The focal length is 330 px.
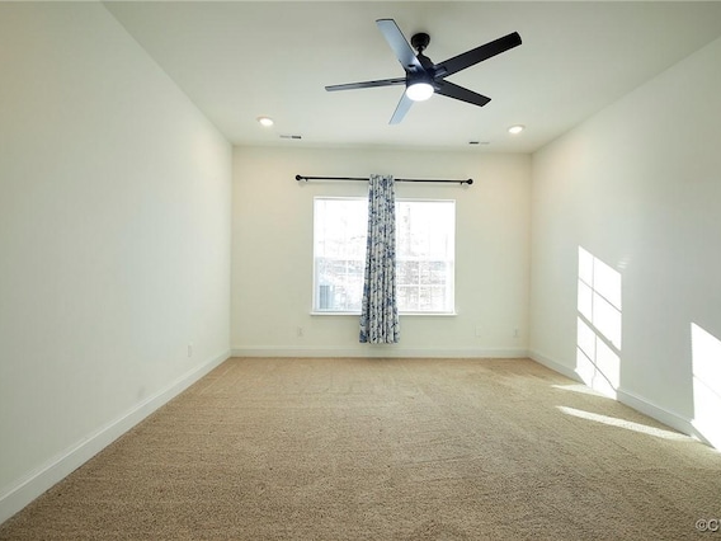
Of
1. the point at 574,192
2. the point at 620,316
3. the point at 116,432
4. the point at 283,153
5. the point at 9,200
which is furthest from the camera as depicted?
the point at 283,153

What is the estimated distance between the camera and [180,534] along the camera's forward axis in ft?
4.47

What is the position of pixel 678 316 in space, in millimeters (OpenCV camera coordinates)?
(2291, 333, 2296)

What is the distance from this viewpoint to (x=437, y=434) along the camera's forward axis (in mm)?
2199

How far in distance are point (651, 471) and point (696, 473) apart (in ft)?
0.81

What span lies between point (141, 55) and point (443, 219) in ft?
11.3

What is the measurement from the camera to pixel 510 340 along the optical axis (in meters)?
4.29

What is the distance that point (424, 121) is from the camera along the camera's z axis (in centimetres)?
344

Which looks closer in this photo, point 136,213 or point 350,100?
point 136,213

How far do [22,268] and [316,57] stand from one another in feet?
7.03

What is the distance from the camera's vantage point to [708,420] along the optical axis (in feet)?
6.82

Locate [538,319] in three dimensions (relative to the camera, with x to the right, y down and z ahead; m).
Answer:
(2.27, 0.62, 4.09)

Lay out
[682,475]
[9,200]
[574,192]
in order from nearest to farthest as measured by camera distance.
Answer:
[9,200]
[682,475]
[574,192]

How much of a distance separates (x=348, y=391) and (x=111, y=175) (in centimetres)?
241

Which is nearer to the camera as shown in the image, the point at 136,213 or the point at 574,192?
the point at 136,213

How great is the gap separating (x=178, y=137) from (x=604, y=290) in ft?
13.4

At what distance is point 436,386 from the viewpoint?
10.4 ft

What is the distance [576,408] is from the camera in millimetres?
2664

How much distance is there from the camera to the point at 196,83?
280 cm

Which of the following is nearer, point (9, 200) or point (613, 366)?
point (9, 200)

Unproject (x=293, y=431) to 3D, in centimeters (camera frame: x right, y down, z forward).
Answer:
(-45, 109, 225)

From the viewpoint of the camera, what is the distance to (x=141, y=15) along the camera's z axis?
2.05 meters

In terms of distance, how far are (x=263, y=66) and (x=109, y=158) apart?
1.27 m
